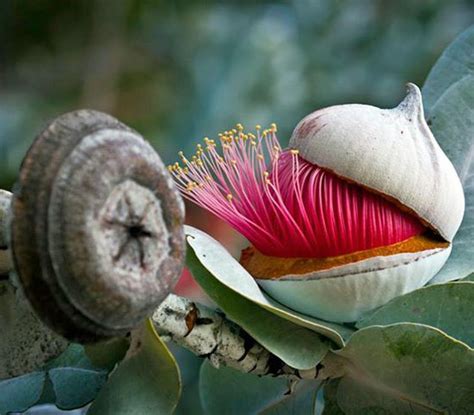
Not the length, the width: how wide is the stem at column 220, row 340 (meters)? Probably around 0.014 m.
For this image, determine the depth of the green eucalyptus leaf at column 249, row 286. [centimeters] Somewhere near 49.4 cm.
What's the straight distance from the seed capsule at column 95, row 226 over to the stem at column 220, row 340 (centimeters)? Somewhere around 9.0 cm.
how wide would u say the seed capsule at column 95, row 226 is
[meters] Close to 0.065 m.
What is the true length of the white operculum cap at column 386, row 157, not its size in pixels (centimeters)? It's about 5.9 cm long.
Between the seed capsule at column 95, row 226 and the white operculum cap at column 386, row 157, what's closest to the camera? the seed capsule
